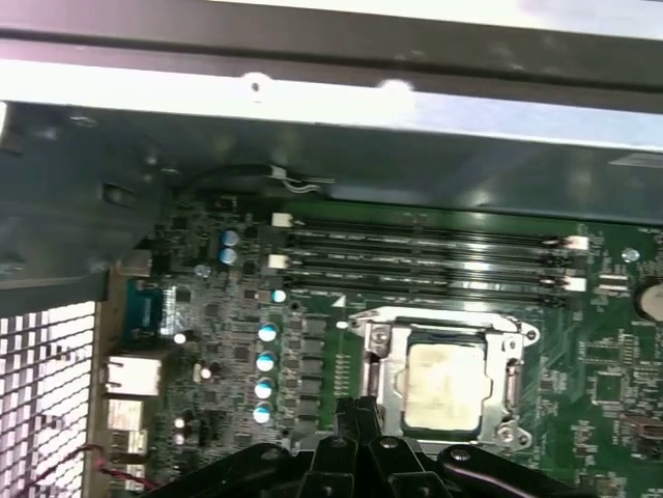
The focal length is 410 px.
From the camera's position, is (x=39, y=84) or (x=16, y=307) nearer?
(x=39, y=84)

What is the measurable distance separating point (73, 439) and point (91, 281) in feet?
0.216

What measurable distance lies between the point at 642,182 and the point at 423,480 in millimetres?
122

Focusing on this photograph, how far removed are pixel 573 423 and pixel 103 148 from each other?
0.837ft

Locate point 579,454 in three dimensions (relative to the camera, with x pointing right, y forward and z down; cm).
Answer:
(13.6, 22.1, 10.9)

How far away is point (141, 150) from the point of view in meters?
0.138

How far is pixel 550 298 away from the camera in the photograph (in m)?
0.215

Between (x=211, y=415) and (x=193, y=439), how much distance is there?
1.4 centimetres

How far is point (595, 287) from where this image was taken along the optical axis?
22.2 centimetres

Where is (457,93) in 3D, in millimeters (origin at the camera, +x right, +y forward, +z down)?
(21, 69, -27)

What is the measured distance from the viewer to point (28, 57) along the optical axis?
0.067 meters

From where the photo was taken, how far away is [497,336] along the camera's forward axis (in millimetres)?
214

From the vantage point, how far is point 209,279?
0.217 meters

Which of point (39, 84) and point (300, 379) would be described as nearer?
point (39, 84)

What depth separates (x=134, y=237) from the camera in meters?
0.159

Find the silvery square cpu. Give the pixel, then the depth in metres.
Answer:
(447, 386), 0.211 metres

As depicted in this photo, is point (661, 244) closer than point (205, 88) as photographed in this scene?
No

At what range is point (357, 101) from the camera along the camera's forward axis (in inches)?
2.69
